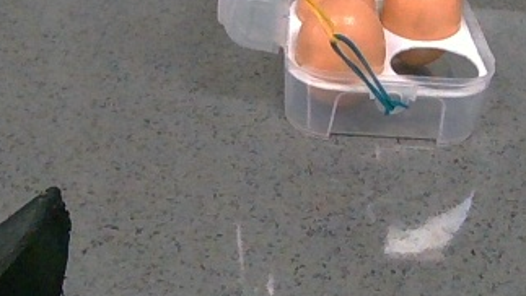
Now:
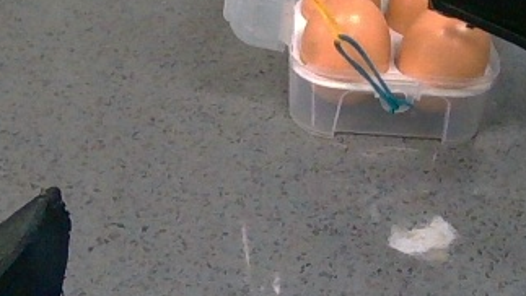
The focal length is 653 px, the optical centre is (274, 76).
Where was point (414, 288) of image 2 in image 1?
[407, 289]
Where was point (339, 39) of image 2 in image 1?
[335, 39]
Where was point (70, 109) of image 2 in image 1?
[65, 111]
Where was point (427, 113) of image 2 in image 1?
[422, 113]
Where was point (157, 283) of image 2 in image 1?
[150, 285]
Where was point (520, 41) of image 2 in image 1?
moved
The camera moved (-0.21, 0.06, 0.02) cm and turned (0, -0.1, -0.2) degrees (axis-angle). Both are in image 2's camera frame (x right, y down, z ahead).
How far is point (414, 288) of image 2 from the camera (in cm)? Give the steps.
Match in image 1: (407, 289)
Lens distortion: small
Corrected for the turn = (407, 289) rotated by (0, 0.1, 0.2) degrees = (407, 290)
Parallax in x = 407 - 414 = -7 px, too small to triangulate
Estimated depth ≈ 24.4 cm
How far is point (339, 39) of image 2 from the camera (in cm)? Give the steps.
Match in image 1: (335, 39)
Lens distortion: small
Corrected for the turn = (335, 39) rotated by (0, 0.1, 0.2) degrees = (336, 39)
Parallax in x = 336 - 339 = -3 px, too small to triangulate
Estimated depth ≈ 29.4 cm
